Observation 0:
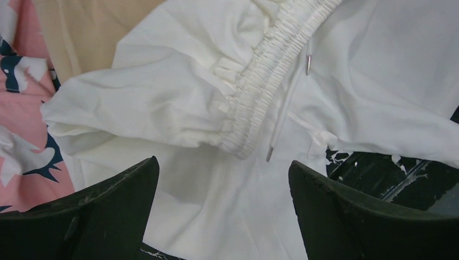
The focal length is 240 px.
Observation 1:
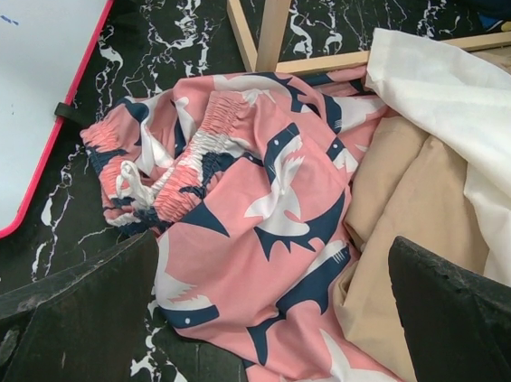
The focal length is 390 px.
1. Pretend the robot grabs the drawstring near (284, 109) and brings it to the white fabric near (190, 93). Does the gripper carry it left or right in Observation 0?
left
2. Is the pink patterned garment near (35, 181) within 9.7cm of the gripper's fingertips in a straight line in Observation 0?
nope
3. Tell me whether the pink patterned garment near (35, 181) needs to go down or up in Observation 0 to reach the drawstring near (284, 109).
up
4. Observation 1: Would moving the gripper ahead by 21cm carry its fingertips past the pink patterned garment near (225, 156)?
yep
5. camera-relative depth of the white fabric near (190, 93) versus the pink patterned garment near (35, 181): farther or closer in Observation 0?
closer
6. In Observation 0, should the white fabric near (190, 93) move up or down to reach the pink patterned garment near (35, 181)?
down
